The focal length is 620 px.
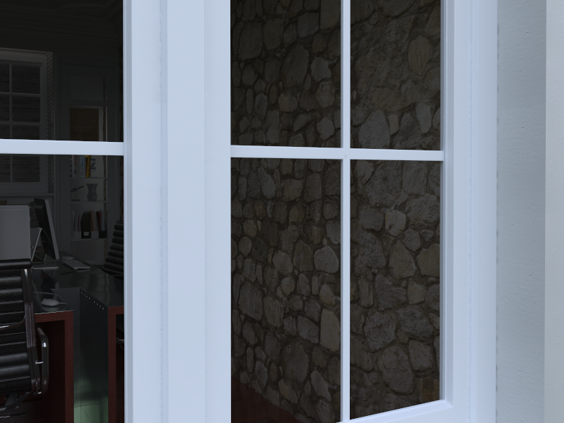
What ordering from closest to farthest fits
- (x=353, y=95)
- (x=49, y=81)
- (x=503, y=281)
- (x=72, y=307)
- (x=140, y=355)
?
1. (x=140, y=355)
2. (x=503, y=281)
3. (x=353, y=95)
4. (x=72, y=307)
5. (x=49, y=81)

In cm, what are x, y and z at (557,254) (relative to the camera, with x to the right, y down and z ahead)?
(77, 12, 178)

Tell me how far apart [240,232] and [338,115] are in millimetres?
1310

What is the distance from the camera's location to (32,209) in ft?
20.6

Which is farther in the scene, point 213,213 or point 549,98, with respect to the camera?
point 549,98

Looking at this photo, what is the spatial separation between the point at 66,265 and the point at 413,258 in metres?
2.69

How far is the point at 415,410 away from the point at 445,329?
0.19 m

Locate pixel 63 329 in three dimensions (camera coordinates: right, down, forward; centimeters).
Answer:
(-104, 56, 293)

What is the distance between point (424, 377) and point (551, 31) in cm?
152

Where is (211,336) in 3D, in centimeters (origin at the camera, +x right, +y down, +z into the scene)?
(-13, 22, 112)

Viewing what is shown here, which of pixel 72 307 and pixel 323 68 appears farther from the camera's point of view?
pixel 72 307

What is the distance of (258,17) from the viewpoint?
12.6 feet

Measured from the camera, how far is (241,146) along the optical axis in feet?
3.82

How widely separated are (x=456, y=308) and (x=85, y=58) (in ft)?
19.1

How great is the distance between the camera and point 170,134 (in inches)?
41.4

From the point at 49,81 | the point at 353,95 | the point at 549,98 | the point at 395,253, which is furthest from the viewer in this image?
the point at 49,81

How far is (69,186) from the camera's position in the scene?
638cm

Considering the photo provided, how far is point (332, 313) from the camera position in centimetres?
322

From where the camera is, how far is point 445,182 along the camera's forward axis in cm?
142

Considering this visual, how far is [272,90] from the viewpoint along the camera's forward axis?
3.71 metres

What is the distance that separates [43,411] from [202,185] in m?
2.93

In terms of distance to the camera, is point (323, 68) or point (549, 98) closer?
point (549, 98)

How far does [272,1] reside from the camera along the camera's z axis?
3680 mm
